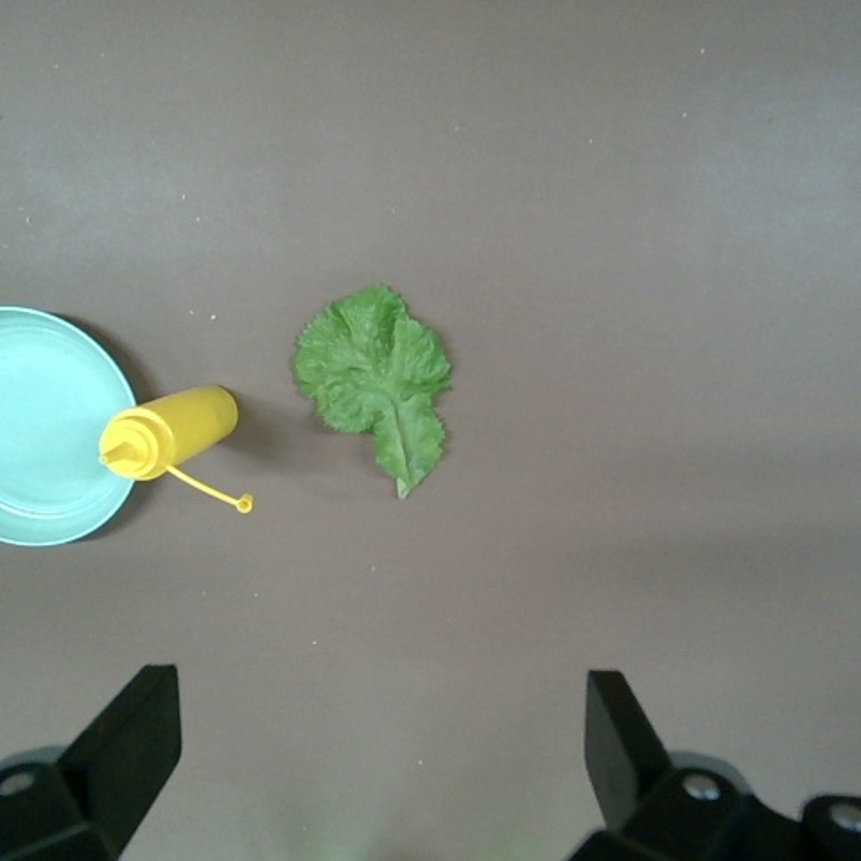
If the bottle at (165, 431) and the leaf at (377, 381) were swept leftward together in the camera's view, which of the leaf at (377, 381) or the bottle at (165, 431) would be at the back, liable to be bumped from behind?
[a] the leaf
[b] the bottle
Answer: a
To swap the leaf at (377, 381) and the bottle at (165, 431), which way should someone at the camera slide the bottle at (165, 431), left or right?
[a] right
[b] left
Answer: a
